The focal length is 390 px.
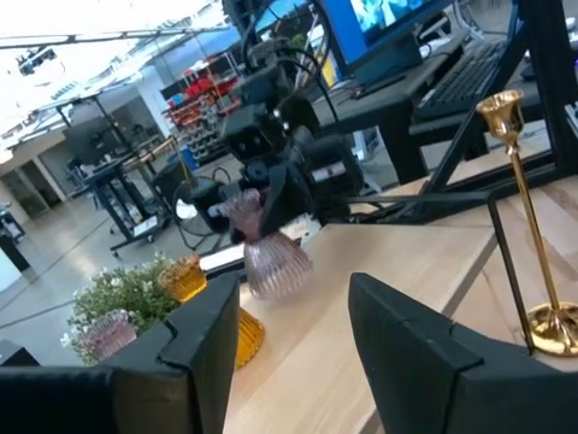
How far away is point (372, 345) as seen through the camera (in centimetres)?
9.1

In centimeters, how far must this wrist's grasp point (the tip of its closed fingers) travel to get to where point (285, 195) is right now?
27.5

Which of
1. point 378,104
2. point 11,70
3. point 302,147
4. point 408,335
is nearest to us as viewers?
point 408,335

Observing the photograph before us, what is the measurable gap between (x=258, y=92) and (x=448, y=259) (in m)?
0.250

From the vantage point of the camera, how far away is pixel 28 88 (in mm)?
4449

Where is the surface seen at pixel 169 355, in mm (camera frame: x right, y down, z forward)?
(-19, 22, 60)

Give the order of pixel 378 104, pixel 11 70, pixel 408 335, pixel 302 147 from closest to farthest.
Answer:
pixel 408 335
pixel 302 147
pixel 378 104
pixel 11 70

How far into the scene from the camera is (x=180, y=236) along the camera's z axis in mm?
3771

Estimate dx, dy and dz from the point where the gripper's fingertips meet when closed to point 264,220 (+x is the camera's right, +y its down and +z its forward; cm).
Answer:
(-2.5, -1.7, 24.9)

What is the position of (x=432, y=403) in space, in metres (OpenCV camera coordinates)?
(0.024, 0.031, 0.067)

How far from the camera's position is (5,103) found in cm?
436.5

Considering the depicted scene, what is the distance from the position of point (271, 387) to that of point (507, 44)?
0.540m

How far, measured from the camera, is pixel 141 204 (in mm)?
4222

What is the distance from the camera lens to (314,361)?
288mm

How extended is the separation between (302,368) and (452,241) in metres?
0.166

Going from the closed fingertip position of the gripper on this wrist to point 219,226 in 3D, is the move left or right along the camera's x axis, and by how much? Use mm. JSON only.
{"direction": "left", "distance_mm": 84}

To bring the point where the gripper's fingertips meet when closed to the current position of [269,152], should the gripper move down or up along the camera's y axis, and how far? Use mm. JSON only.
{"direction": "up", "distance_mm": 85}

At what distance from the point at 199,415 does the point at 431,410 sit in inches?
1.55

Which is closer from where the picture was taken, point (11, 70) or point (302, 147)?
point (302, 147)

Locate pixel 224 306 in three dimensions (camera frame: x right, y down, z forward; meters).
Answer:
(-0.014, 0.019, 0.081)

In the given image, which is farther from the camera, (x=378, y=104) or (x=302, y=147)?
(x=378, y=104)

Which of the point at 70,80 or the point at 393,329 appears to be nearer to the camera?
the point at 393,329

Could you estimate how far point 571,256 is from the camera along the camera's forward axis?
18.49 inches

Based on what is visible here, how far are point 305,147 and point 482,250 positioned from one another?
182 mm

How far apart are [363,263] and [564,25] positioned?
430 mm

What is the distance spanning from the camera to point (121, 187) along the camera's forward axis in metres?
4.140

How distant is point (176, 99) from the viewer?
15.709 ft
